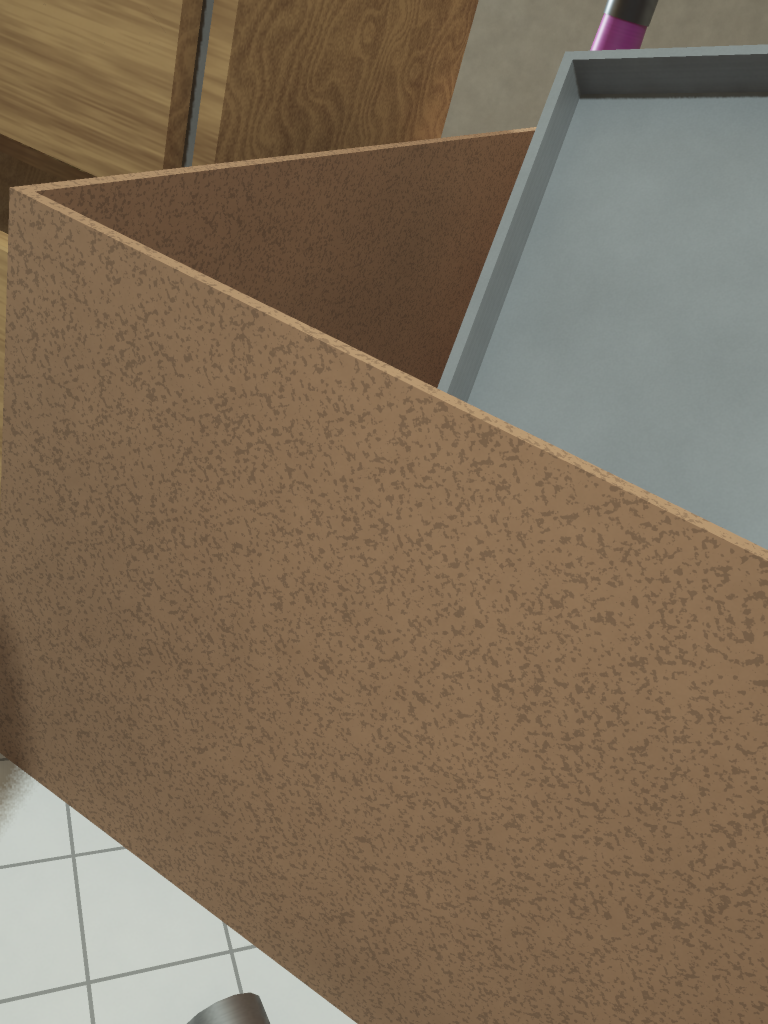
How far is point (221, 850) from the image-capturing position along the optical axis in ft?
1.004

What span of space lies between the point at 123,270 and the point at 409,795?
0.520 ft

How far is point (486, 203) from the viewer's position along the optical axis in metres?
0.521

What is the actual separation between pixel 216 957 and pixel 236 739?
3.51 inches

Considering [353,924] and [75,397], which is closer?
[75,397]

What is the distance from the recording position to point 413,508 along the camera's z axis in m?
0.214

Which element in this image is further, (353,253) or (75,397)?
(353,253)

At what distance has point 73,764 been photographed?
1.089ft

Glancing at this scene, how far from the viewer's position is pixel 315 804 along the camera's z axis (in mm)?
273

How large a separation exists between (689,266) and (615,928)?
199 mm

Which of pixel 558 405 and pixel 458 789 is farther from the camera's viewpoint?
pixel 558 405

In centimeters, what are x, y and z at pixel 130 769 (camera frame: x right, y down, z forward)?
(-8.7, 8.9, 31.5)

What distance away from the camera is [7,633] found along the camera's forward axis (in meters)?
0.321

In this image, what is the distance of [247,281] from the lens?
0.348m

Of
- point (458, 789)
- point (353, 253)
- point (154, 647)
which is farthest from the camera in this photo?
point (353, 253)

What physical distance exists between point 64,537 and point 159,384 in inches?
2.88

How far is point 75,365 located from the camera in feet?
0.827

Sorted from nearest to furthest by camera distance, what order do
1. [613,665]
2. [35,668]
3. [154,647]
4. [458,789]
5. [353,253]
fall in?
1. [613,665]
2. [458,789]
3. [154,647]
4. [35,668]
5. [353,253]

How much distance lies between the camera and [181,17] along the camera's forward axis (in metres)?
0.339

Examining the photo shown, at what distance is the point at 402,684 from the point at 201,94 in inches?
10.05

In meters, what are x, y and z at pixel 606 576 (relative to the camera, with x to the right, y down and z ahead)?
(0.048, 0.014, 0.196)

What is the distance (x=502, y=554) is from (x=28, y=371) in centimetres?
15.0

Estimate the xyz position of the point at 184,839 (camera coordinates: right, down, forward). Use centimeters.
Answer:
(-6.9, 11.3, 31.5)
